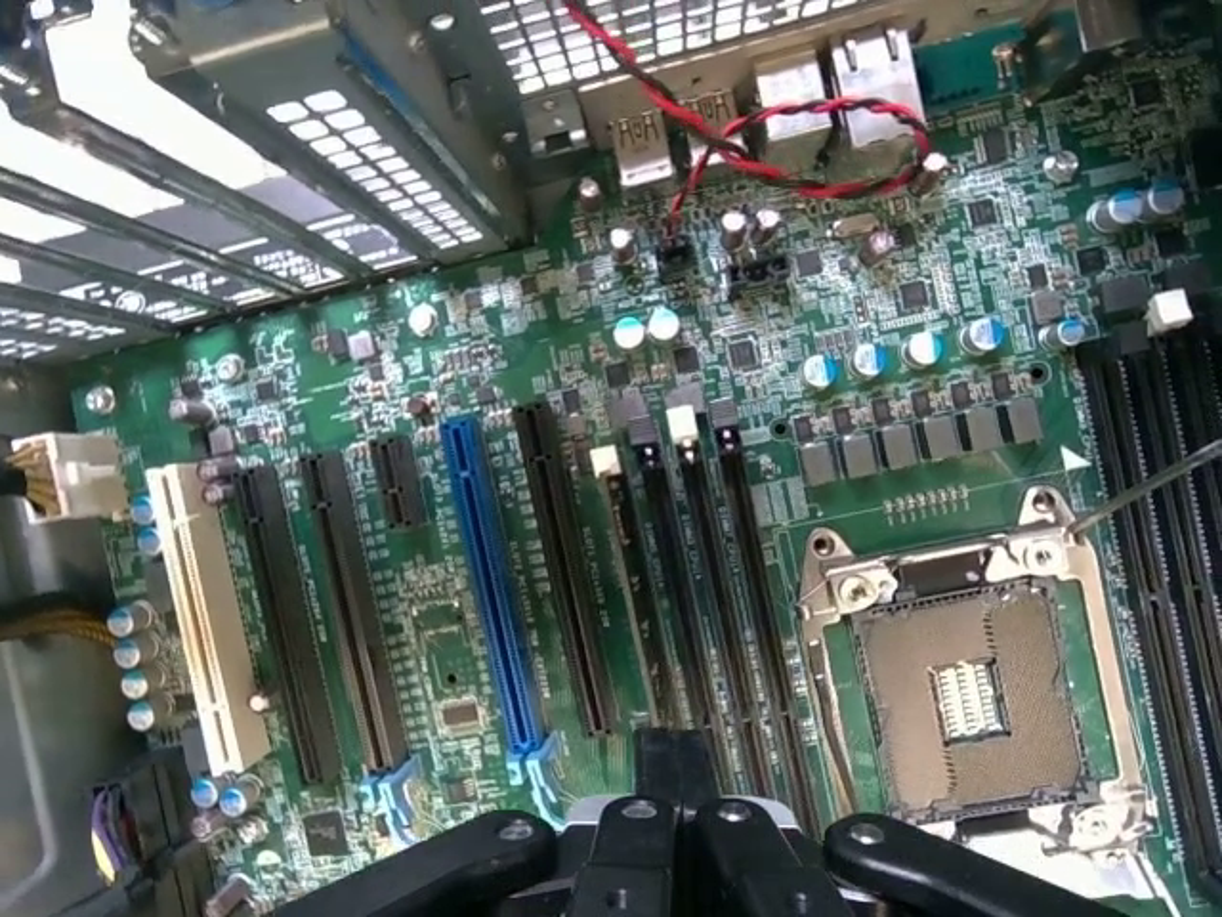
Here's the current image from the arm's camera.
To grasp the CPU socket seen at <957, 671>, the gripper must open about 4.8 cm.
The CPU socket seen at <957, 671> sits 19.6 cm from the camera.
